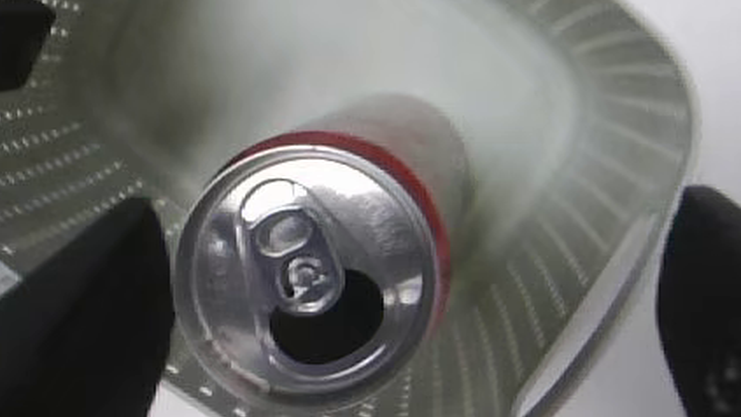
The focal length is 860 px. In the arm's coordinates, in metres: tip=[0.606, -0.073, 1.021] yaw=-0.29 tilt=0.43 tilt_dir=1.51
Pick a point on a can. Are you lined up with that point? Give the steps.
Can: at (319, 275)
Going straight down, the gripper lands at: (437, 212)
Gap right in the image: about -0.023 m
Gap up in the image: about -0.012 m
Image right, in the arm's axes = (cos(yaw), sin(yaw)) = (cos(-0.29), sin(-0.29)) = (0.958, -0.286)
Image up, in the arm's axes = (-sin(yaw), cos(yaw)) = (0.286, 0.958)
Move = gap right * image right + gap up * image up = -0.023 * (0.958, -0.286) + (-0.012) * (0.286, 0.958) = (-0.025, -0.005) m
New position = tip + move = (0.606, -0.073) + (-0.025, -0.005) = (0.581, -0.078) m
Length of the move = sqrt((-0.025)^2 + (-0.005)^2) = 0.025 m
Lined up (within 0.02 m)? 0.025 >= 0.02, so no
